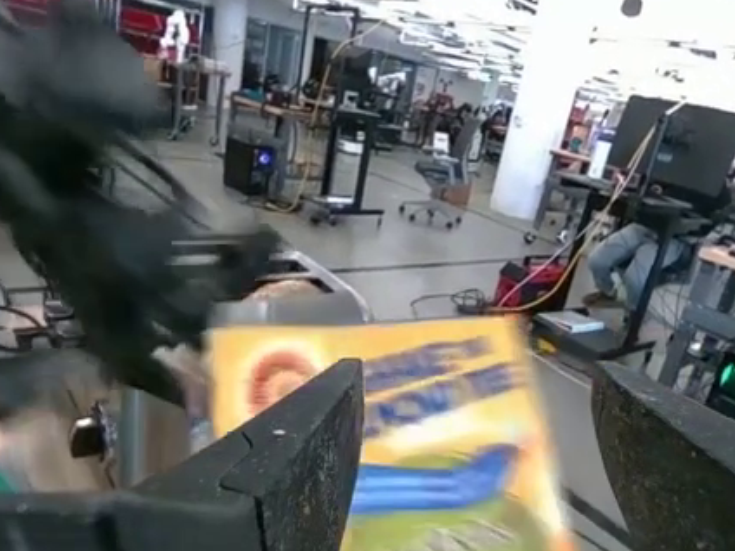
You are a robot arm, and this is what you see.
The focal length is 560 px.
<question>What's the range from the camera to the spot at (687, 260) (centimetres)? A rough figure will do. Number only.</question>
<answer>308</answer>
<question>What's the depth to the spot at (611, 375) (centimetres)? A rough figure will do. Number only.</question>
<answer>9</answer>
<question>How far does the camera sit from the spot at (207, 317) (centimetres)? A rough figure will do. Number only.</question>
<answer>35</answer>
